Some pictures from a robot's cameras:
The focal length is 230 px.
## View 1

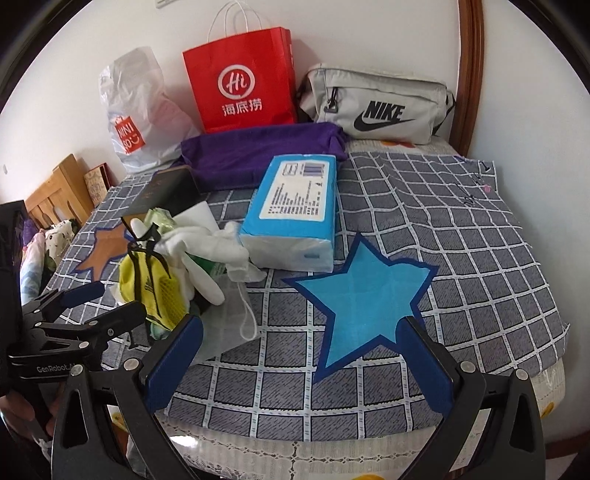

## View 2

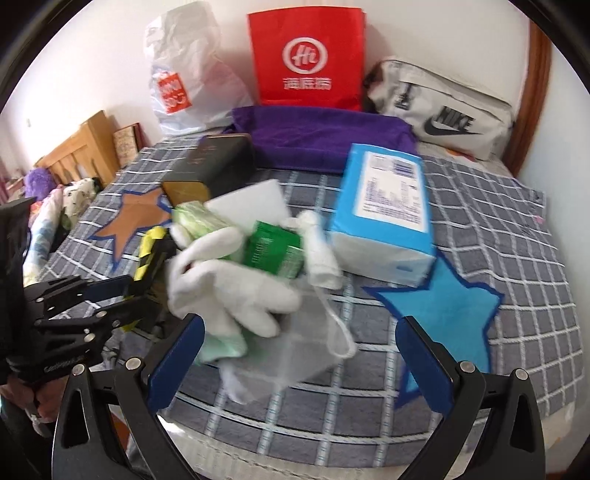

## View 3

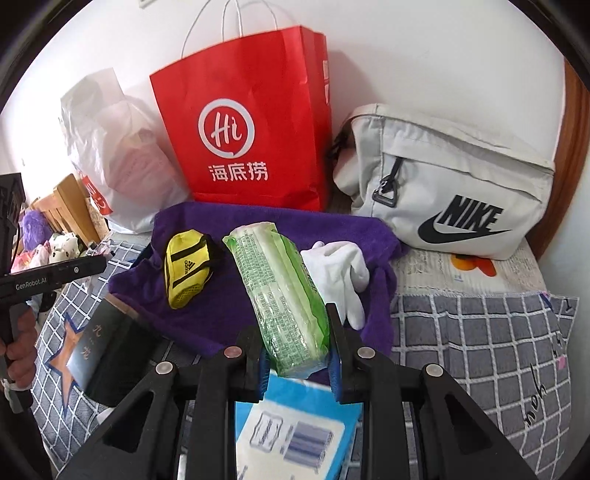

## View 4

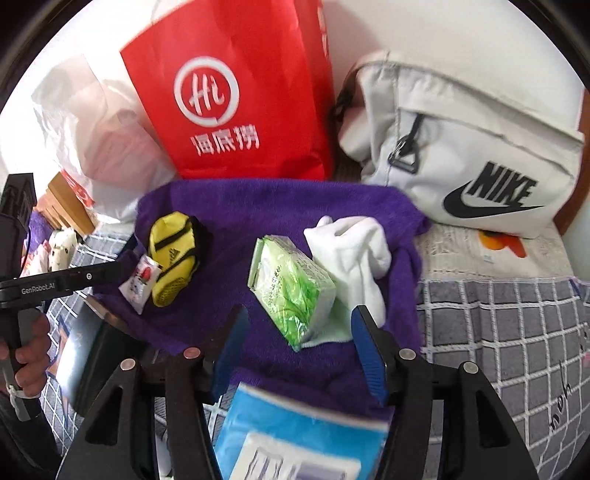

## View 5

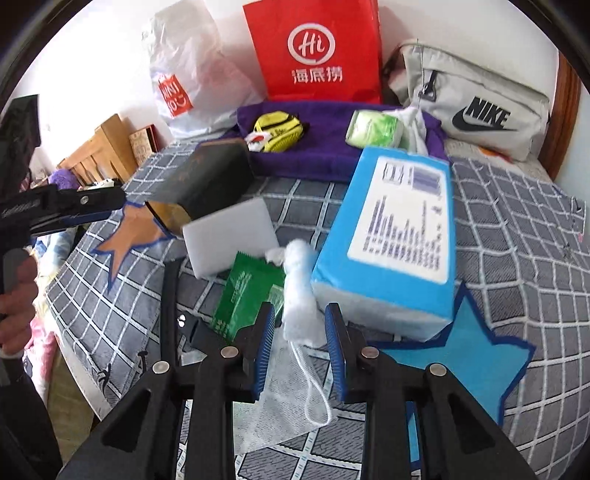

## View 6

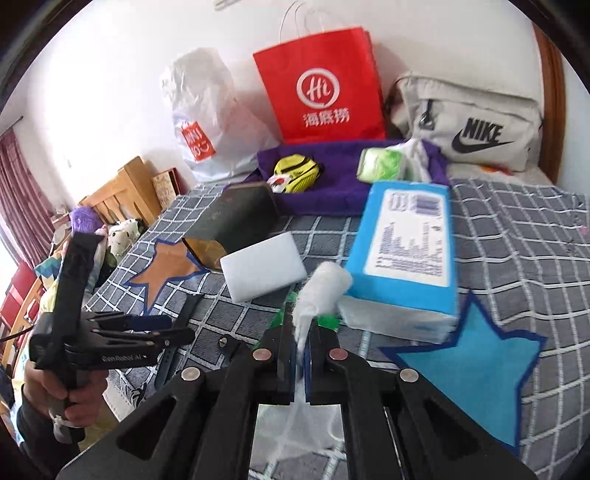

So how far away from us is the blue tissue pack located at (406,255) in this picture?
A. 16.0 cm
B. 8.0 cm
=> A.
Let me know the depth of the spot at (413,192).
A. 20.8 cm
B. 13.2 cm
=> A.
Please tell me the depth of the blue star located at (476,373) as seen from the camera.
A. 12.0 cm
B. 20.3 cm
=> A.
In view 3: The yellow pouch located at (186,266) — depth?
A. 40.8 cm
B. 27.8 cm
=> B.
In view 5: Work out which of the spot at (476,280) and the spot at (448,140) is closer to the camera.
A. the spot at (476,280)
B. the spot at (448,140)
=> A.
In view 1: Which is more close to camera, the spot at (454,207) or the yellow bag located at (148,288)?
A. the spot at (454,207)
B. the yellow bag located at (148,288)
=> B.
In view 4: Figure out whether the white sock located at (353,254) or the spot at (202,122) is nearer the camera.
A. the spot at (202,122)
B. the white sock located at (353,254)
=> B.
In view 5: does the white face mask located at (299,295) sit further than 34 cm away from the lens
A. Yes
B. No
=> B.
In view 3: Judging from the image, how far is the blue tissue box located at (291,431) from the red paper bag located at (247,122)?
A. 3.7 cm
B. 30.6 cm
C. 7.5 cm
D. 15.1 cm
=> B.
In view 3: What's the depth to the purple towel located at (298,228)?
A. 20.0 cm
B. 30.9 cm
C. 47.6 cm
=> B.
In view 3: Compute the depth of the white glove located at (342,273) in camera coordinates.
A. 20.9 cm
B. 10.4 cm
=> A.
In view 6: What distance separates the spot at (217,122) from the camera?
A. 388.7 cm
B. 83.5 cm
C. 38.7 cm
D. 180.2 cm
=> C.
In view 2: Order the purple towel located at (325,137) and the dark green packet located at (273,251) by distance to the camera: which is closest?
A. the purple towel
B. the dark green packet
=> B.
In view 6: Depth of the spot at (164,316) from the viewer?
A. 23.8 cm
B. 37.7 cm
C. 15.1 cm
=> A.
